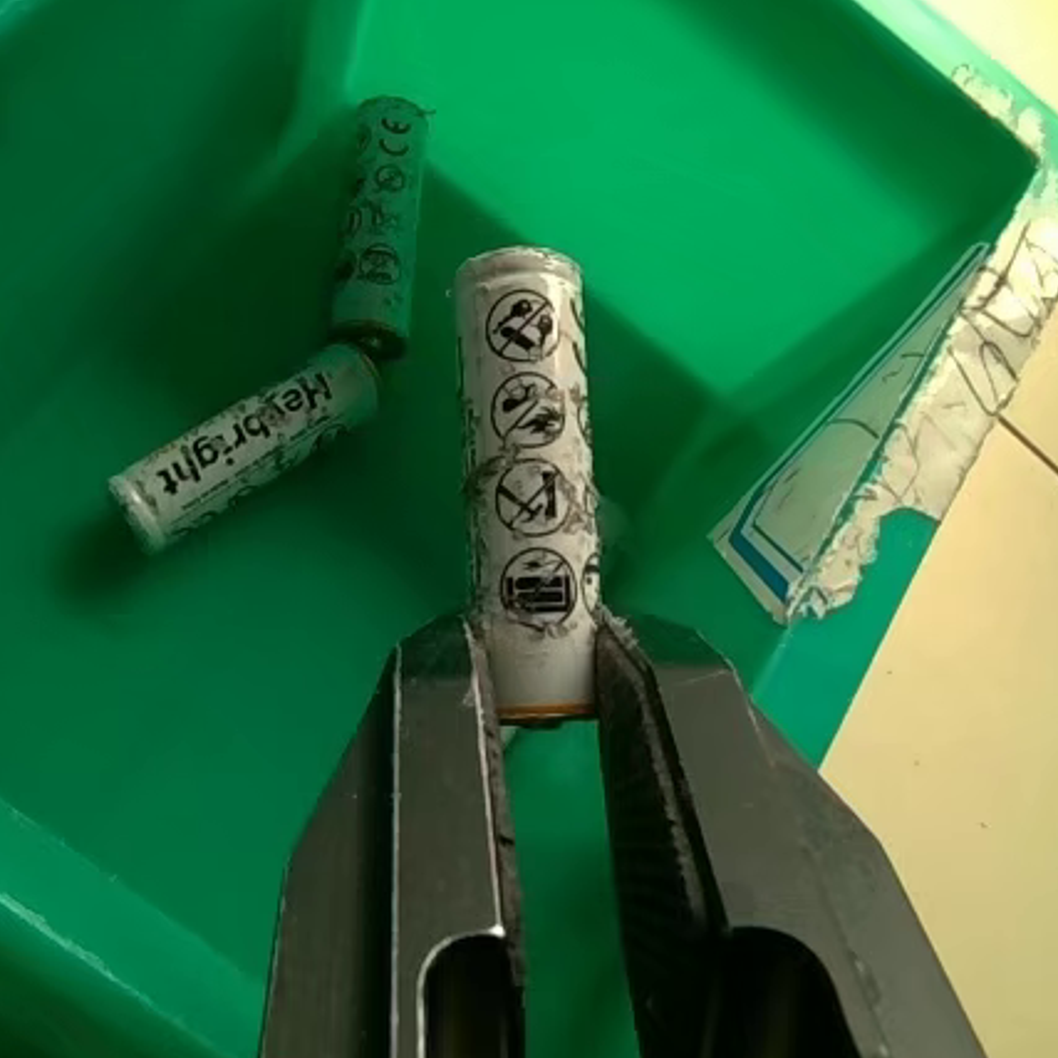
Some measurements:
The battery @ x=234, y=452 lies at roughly 16.2 cm from the camera.
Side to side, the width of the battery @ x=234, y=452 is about 1.4 cm.
